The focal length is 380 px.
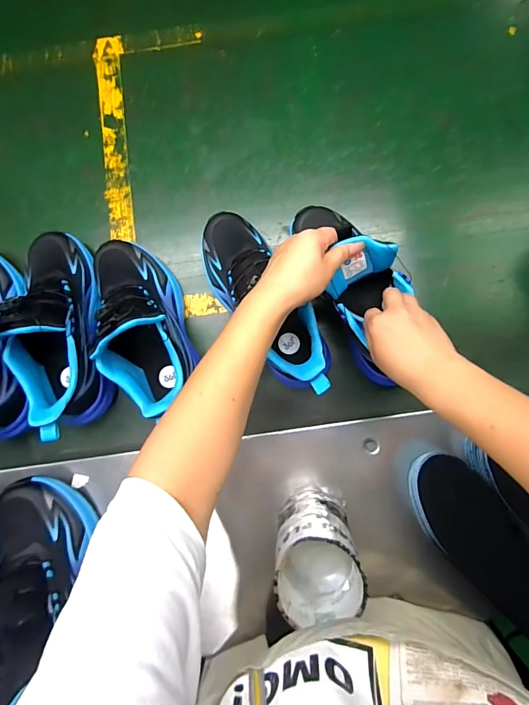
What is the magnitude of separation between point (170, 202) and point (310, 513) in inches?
17.02

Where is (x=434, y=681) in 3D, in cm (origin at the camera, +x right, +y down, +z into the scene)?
(9.5, 17.8, 23.8)

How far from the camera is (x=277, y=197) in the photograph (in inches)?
20.47

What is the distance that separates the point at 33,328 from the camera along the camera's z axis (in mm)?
382

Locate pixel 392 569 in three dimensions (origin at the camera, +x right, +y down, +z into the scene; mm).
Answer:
(160, 260, 514)

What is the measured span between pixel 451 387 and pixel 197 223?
384 millimetres

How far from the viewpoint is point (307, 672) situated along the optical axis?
234mm

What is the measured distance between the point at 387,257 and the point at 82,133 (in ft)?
1.561

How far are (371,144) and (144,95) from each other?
344 mm

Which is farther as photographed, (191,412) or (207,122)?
(207,122)

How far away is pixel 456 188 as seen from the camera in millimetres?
503

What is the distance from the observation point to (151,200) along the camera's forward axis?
522mm

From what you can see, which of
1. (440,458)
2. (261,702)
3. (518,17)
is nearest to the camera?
(261,702)

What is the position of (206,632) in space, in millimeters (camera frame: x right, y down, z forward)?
(-63, 301, 472)

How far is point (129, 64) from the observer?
1.731 feet

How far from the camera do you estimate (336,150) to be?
1.674 feet

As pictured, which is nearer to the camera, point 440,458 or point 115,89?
point 440,458

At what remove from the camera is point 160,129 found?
1.723ft

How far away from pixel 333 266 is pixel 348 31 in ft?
1.439

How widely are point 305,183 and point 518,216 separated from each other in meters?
0.284

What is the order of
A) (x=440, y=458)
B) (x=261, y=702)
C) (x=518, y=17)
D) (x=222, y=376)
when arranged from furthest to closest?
1. (x=518, y=17)
2. (x=440, y=458)
3. (x=222, y=376)
4. (x=261, y=702)

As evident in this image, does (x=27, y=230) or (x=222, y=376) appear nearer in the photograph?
(x=222, y=376)

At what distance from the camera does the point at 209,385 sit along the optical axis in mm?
292
